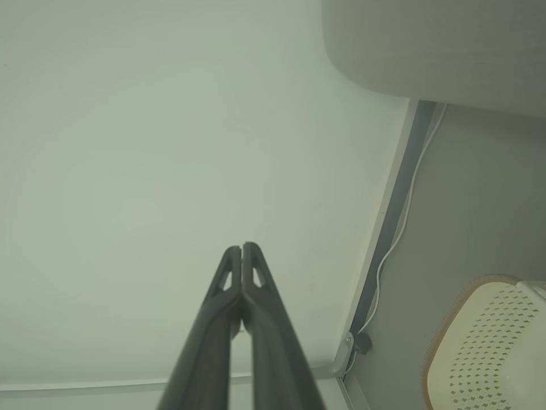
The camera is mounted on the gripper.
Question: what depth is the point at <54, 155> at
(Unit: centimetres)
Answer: approximately 55.5 centimetres

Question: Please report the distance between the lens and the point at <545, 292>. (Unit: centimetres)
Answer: approximately 33.8 centimetres

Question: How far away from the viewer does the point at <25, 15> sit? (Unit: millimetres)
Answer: approximately 464 millimetres

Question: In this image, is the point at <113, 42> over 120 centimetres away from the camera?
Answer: no

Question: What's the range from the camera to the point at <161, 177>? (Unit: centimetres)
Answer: approximately 63.0 centimetres

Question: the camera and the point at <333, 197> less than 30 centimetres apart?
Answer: no

